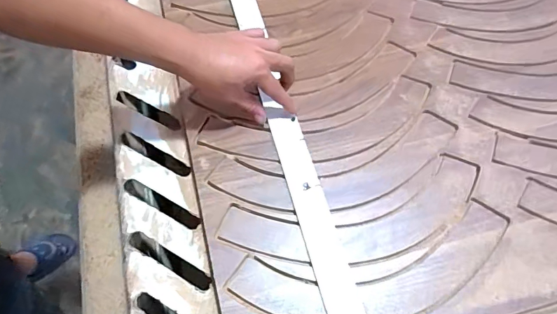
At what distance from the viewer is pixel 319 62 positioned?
66.2 centimetres

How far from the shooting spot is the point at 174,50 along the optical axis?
483 millimetres

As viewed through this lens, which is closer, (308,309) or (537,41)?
(308,309)

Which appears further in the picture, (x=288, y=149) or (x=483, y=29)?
(x=483, y=29)

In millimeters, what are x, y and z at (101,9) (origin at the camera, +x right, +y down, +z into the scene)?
(-185, -155, 425)

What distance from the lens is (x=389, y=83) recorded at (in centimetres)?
64.4

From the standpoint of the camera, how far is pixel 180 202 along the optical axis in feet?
1.857

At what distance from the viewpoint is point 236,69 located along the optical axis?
51.1 cm

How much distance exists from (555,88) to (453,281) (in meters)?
0.361

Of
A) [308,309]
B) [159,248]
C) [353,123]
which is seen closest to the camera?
[308,309]

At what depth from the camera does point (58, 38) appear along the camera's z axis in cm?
42.9

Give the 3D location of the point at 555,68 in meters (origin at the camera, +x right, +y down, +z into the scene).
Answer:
(0.432, -0.139, 0.664)

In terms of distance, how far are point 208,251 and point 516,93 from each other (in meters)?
0.510

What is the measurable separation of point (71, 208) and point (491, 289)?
1408 mm

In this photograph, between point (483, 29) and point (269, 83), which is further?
point (483, 29)

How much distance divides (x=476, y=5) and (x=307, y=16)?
29.7cm

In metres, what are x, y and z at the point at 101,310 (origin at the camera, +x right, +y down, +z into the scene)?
(-0.259, 0.223, 0.598)

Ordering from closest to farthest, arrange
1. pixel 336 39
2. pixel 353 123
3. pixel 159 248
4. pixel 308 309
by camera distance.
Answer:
pixel 308 309 < pixel 159 248 < pixel 353 123 < pixel 336 39

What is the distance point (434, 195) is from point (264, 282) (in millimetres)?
249

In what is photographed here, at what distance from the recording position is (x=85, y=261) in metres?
0.641

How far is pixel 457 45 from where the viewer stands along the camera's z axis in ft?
2.255

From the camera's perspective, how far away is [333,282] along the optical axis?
49.5 centimetres

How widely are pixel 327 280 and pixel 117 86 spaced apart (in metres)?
0.437
